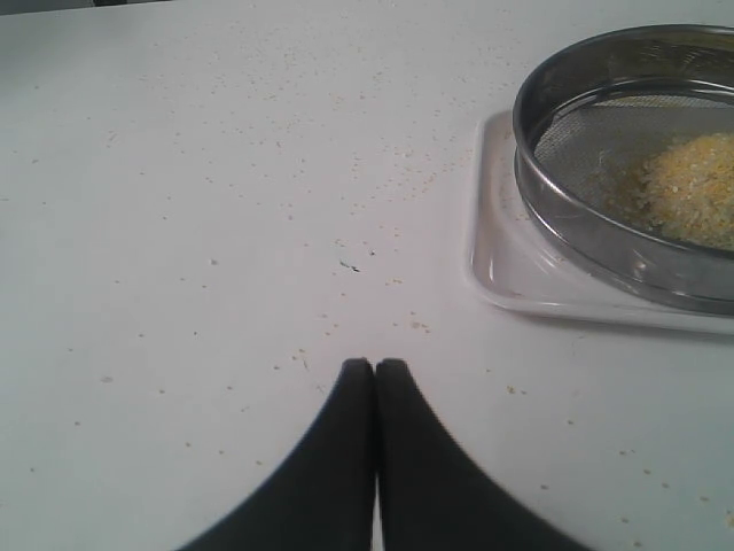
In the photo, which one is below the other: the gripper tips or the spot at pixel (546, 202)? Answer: the gripper tips
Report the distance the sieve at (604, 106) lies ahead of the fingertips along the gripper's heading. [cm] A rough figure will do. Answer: around 31 centimetres
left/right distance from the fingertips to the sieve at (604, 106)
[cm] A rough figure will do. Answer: 17 centimetres to the right
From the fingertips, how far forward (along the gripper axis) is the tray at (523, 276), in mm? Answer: around 187 millimetres
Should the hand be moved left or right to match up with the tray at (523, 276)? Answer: right
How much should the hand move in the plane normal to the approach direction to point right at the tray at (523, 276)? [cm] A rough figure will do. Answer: 9 centimetres to the right / 5 centimetres down
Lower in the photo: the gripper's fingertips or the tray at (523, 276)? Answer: the gripper's fingertips
